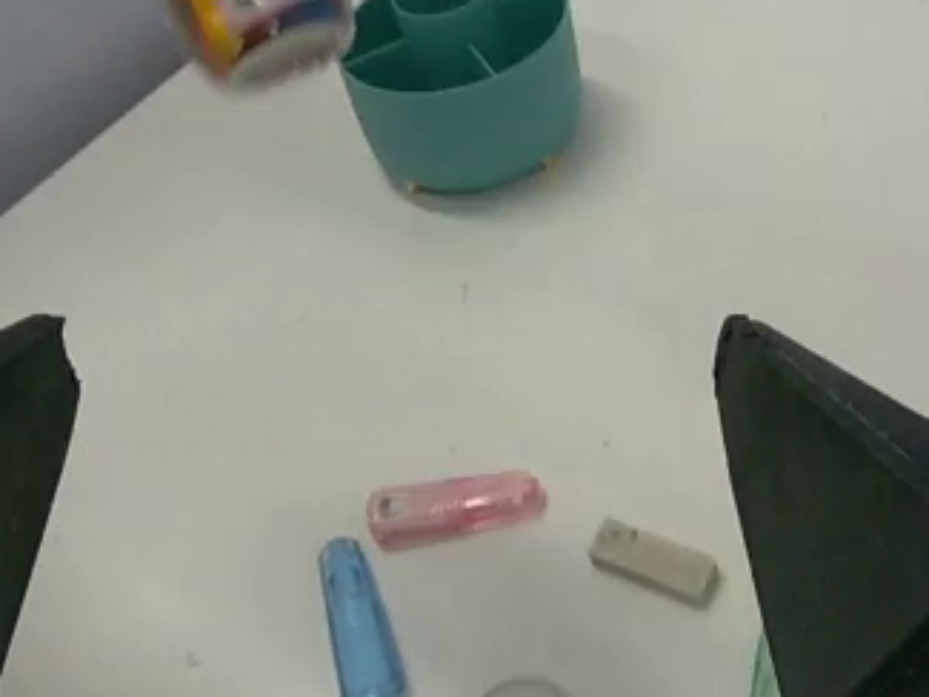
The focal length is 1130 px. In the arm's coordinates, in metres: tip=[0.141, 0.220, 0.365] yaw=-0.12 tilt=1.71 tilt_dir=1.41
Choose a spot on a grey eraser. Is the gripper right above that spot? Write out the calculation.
Grey eraser: pixel (627, 552)
Spot straight below the gripper: below the image
Gap right in the image ≈ 0.001 m
Gap up in the image ≈ 0.174 m
Image right, in the arm's axes = (cos(yaw), sin(yaw)) = (cos(-0.12), sin(-0.12)) = (0.993, -0.120)
Image up, in the arm's axes = (-sin(yaw), cos(yaw)) = (0.120, 0.993)
Move = gap right × image right + gap up × image up = 0.001 × (0.993, -0.120) + 0.174 × (0.120, 0.993) = (0.022, 0.173) m
New position = tip + move = (0.141, 0.220) + (0.022, 0.173) = (0.163, 0.393) m
Distance to move = √(0.022² + 0.173²) = 0.174 m
Lined up (within 0.02 m)? 0.174 ≥ 0.02, so no
